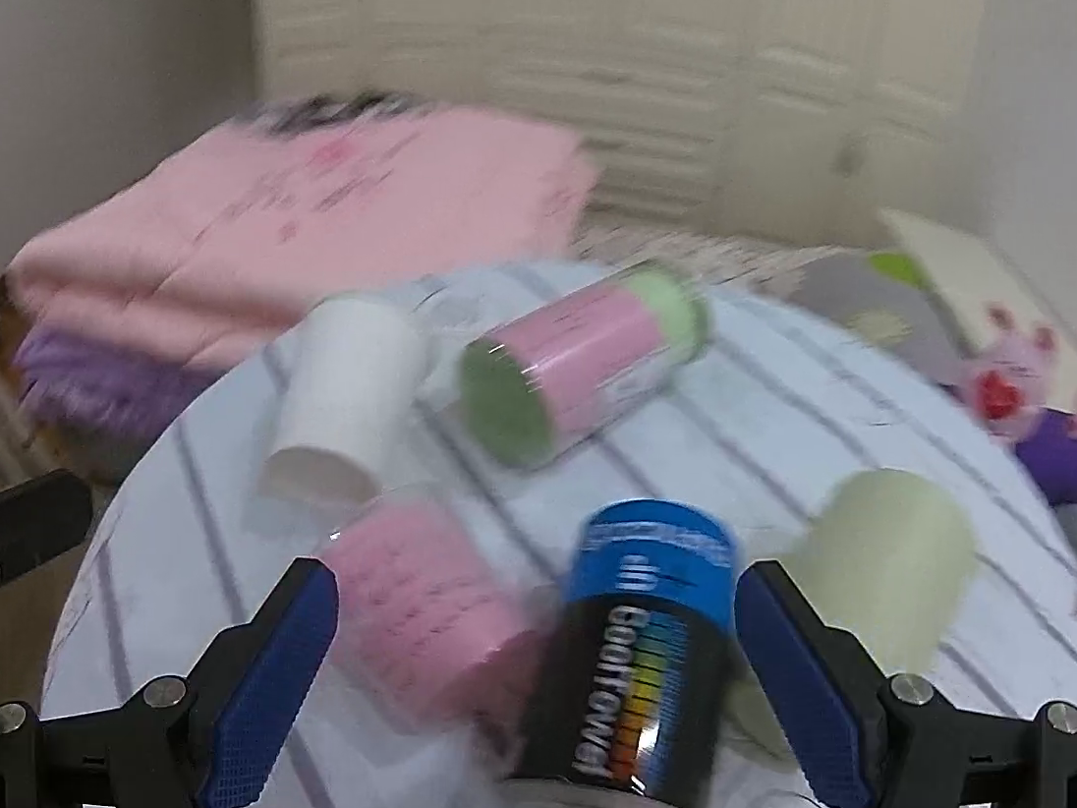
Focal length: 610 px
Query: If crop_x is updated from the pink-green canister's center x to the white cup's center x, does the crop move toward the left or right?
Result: left
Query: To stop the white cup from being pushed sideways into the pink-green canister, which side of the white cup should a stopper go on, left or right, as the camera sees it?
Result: right
